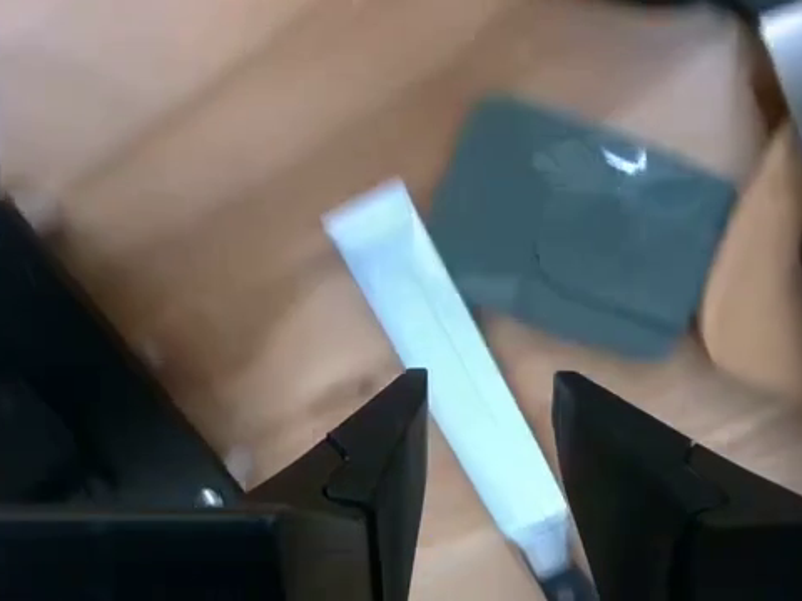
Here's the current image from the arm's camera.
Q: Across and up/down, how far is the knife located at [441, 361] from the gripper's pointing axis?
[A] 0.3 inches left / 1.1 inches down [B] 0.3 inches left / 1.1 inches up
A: A
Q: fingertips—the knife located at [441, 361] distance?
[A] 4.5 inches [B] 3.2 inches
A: B
